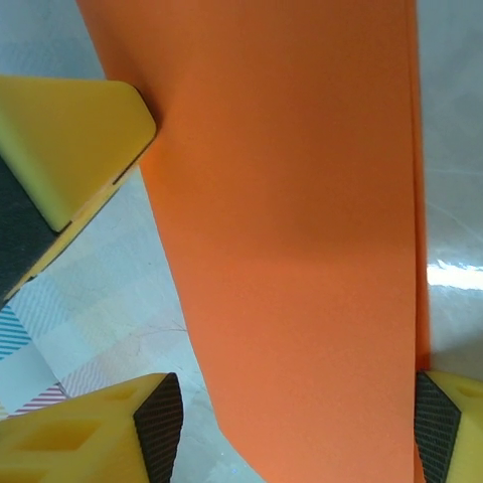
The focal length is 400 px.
<question>In gripper coordinates, how is the paper seen at (294, 252) offset from the fingertips, in inches? Roughly is fine.</question>
<answer>Relative to the gripper's fingertips, the paper seen at (294, 252) is positioned 0 inches left, 1 inch up and 1 inch forward.</answer>
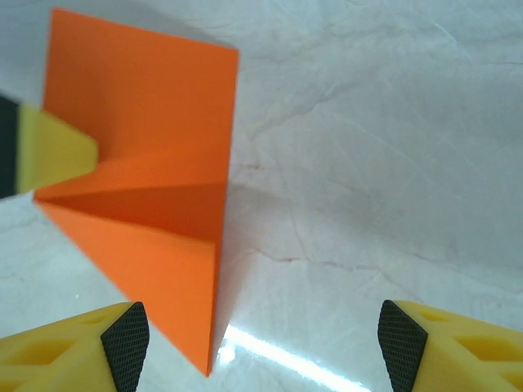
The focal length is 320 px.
<question>In gripper coordinates, how is the paper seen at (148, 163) offset from the fingertips, in inches? Roughly is fine.</question>
<answer>Relative to the gripper's fingertips, the paper is positioned 2 inches left, 0 inches up and 4 inches forward.</answer>
